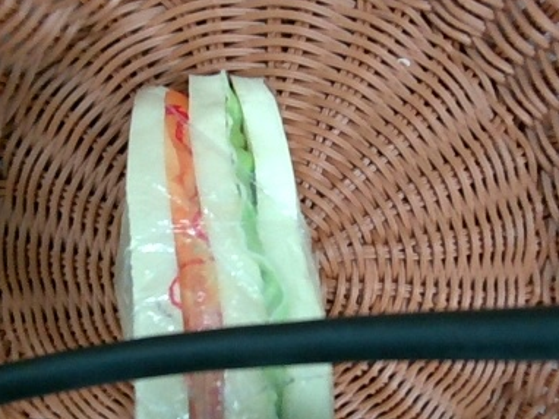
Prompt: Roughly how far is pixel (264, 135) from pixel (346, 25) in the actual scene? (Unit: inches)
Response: I'd say 2 in.

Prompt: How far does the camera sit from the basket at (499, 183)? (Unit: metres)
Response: Looks like 0.21 m.

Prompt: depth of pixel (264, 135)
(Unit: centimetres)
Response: It's 18 cm away.

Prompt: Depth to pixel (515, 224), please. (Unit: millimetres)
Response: Roughly 214 mm from the viewpoint.

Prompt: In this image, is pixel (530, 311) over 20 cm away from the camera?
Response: no

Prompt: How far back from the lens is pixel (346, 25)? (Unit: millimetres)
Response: It's about 207 mm away.

